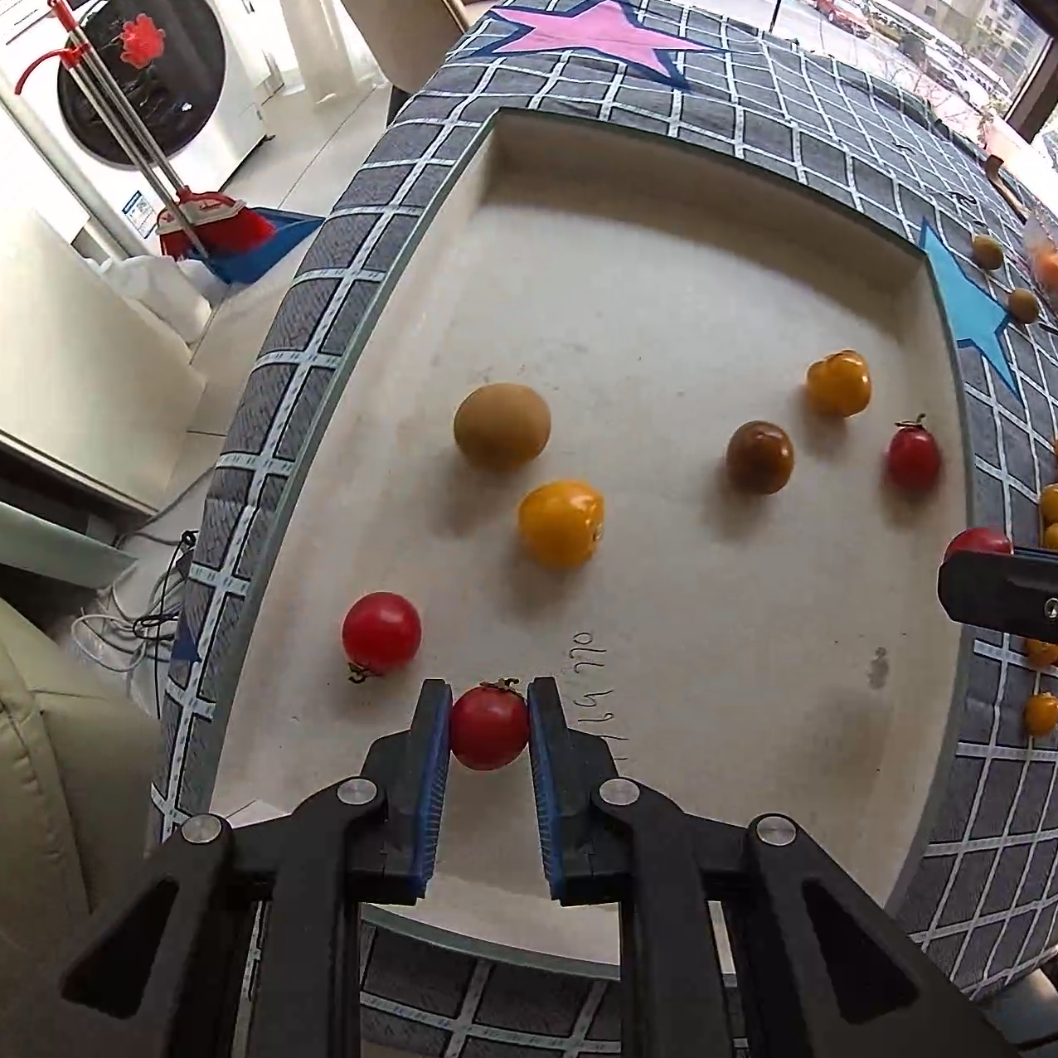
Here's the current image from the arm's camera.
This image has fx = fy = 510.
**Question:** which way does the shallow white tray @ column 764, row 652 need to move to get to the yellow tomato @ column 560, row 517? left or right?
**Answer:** left

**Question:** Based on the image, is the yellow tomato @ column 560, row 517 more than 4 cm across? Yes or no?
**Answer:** no

